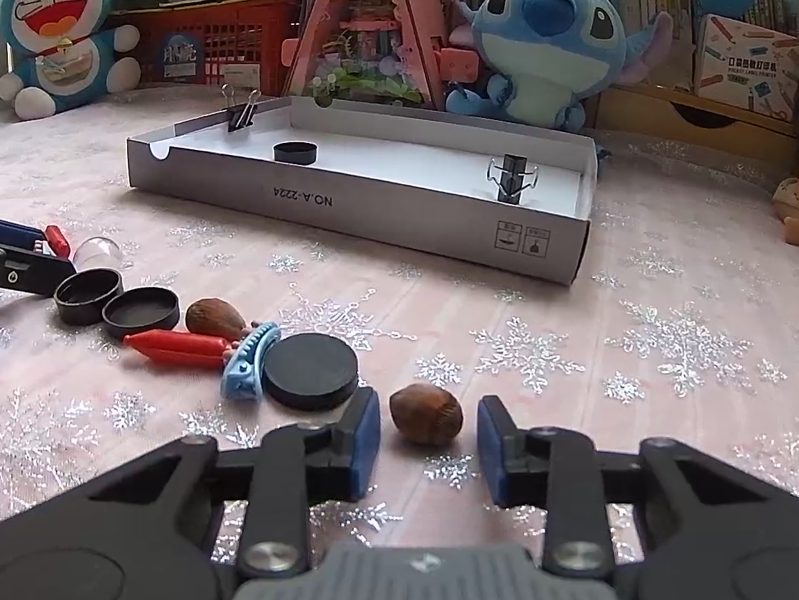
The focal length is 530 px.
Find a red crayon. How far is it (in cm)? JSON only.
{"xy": [179, 349], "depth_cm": 17.6}
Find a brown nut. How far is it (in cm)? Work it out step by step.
Pixel: (427, 413)
Edges: (391, 415), (462, 415)
Apparent size = 462 - 391 = 71 px
Real size ≈ 2.2 cm
Distance = focal length × real size / apparent size = 530 × 2.2 / 71 = 16.4 cm
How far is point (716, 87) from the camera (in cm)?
48.8
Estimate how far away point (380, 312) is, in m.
0.226
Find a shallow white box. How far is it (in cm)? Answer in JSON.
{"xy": [404, 165], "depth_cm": 41.5}
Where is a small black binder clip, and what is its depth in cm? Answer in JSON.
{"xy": [511, 182], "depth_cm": 34.1}
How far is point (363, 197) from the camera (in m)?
0.274
